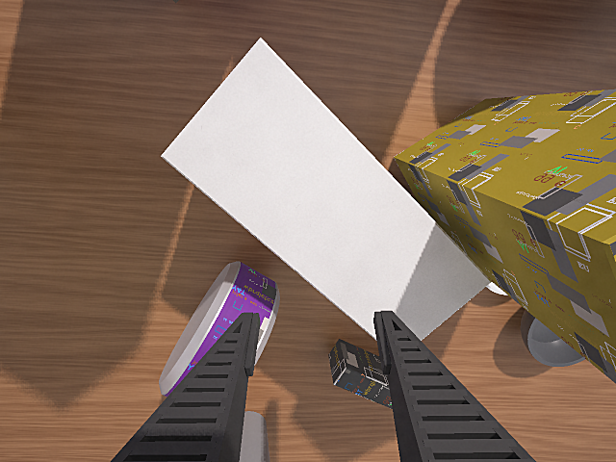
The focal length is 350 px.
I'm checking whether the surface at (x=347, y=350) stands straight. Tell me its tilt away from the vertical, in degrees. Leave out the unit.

0

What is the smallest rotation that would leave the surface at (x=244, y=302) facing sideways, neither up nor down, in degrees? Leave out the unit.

30

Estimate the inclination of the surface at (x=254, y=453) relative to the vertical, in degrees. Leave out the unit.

8

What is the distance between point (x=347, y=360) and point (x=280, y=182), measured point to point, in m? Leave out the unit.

0.159

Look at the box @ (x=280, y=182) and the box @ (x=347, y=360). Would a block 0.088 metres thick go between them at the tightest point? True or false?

False.

